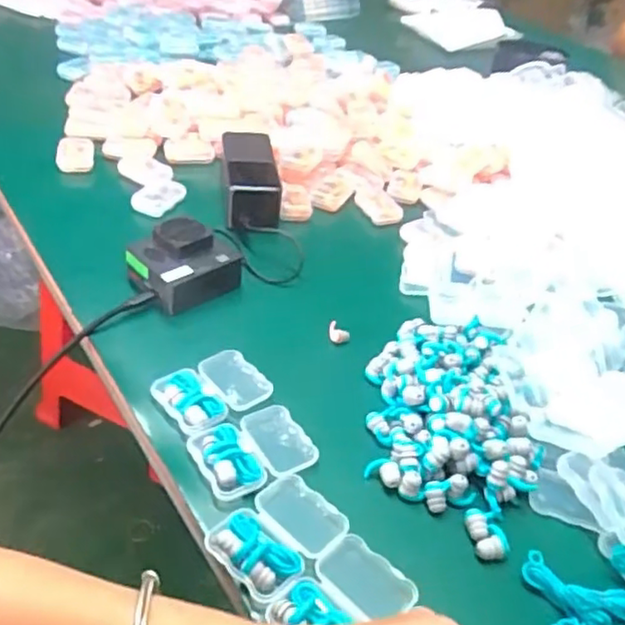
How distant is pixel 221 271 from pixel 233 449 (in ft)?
0.62

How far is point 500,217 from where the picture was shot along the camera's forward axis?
67.8 centimetres

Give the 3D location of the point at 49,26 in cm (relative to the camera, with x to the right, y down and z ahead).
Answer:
(-42.7, -46.2, 104.2)

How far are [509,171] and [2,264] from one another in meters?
1.32

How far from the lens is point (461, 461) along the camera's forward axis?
1.398 feet

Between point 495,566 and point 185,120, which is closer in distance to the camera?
point 495,566

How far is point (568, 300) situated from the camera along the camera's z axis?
1.905 feet

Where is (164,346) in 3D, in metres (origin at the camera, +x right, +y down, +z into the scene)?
(-0.120, 0.028, 0.517)

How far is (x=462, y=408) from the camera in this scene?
1.443ft

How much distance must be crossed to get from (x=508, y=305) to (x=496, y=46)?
764 mm

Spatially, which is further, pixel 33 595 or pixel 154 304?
pixel 154 304

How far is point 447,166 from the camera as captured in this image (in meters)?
0.75

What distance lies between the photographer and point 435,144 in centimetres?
77.4

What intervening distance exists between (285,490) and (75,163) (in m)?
0.47

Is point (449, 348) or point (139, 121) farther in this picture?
point (139, 121)

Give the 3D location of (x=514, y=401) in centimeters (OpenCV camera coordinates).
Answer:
(15.0, 6.6, 47.4)

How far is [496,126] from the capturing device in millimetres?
797

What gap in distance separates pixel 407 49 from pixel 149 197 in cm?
69.8

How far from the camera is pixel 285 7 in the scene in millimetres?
1201

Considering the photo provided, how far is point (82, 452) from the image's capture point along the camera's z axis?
129.9cm

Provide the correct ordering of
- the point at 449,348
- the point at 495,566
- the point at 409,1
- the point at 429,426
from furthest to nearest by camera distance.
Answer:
the point at 409,1 > the point at 449,348 > the point at 429,426 > the point at 495,566

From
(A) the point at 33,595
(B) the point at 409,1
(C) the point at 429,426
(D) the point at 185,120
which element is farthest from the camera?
(B) the point at 409,1

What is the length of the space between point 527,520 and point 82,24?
103.8 centimetres
